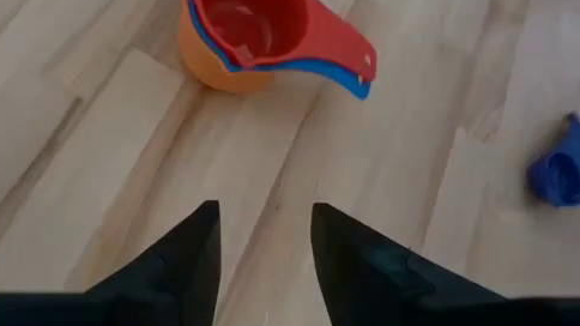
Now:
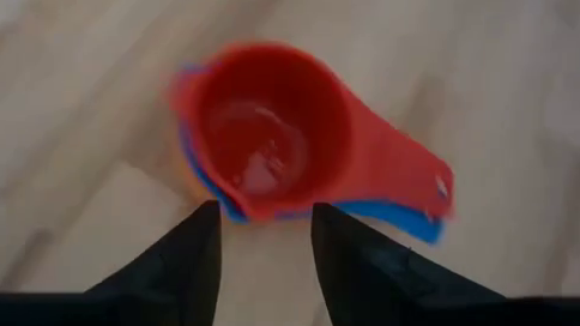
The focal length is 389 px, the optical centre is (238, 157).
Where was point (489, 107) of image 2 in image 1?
[406, 19]
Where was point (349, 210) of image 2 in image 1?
[307, 67]
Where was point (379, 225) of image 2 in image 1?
[327, 101]
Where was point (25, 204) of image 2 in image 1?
[63, 78]
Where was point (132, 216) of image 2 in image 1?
[146, 88]
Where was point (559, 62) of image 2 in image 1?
out of view
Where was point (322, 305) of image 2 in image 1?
[289, 154]
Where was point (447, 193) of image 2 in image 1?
[372, 66]
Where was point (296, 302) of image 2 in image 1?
[270, 152]
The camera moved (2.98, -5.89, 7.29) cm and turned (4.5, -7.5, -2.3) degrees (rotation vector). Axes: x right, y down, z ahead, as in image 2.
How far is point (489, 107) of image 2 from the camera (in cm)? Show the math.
Match in image 1: (406, 19)
Lens distortion: small
Corrected for the turn = (406, 19) rotated by (-4.5, 7.5, 2.3) degrees = (470, 52)
Shift in y = 52 − 107 = -55 px
Pixels from centre = 52 − 157 = -105 px
Depth = (focal length × move down − pixels from centre × move ahead) ÷ shift = (389 × (-5.89) − (-105) × 7.29) ÷ (-55) = (-2291.21 − (-765.45)) ÷ (-55) = -1525.76 ÷ (-55) = 27.7 cm
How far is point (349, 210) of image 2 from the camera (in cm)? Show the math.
Match in image 1: (307, 67)
Lens distortion: small
Corrected for the turn = (307, 67) rotated by (-4.5, 7.5, 2.3) degrees = (363, 100)
Shift in y = 100 − 210 = -110 px
Pixels from centre = 100 − 157 = -57 px
Depth = (focal length × move down − pixels from centre × move ahead) ÷ shift = (389 × (-5.89) − (-57) × 7.29) ÷ (-110) = (-2291.21 − (-415.53)) ÷ (-110) = -1875.68 ÷ (-110) = 17.1 cm
